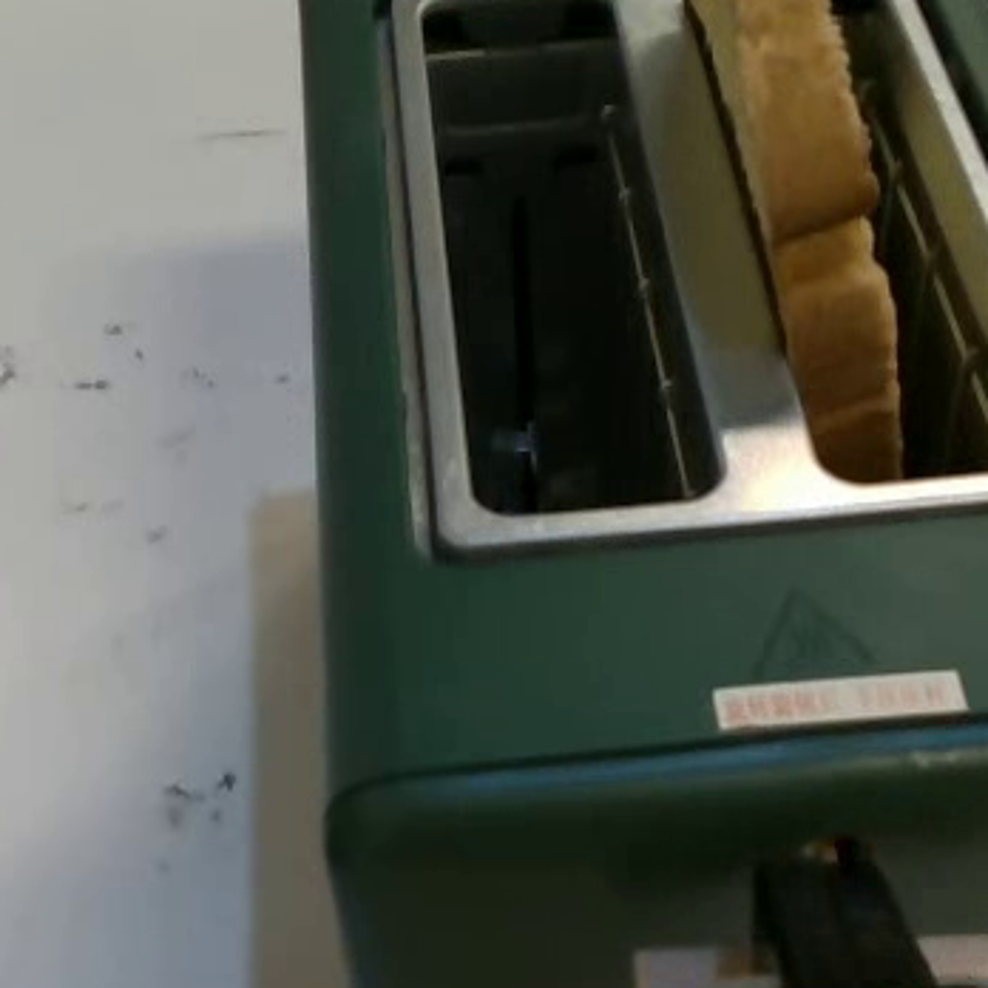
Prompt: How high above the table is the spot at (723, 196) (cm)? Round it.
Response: 16

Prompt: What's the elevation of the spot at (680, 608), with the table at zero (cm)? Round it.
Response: 16

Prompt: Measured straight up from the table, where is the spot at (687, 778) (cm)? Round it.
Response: 16

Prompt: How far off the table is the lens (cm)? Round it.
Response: 33

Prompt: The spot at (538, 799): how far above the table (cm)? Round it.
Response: 16

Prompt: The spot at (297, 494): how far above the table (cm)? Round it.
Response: 0

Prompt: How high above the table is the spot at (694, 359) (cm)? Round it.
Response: 16

